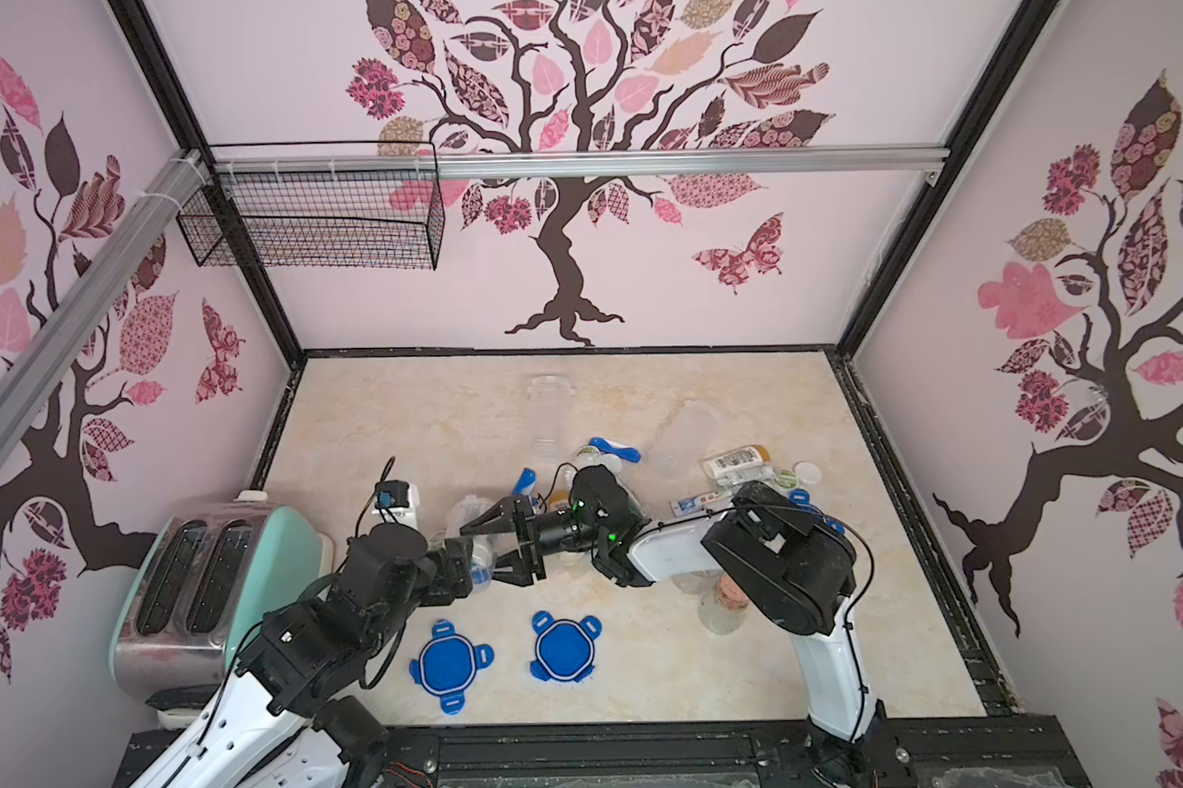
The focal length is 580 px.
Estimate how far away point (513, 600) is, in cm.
90.5
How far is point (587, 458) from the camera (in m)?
1.024
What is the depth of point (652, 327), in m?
1.258
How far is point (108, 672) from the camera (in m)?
0.682
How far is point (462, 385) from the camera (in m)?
1.190
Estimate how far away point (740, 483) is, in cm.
100.0
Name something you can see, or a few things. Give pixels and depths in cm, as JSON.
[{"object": "black base rail frame", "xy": [886, 785], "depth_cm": 74.0}, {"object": "black wire basket", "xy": [377, 218], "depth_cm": 81.8}]
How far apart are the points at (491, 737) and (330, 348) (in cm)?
86.6
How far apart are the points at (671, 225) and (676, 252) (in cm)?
6.3
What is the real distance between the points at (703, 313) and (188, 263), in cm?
93.7
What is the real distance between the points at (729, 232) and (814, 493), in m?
0.494
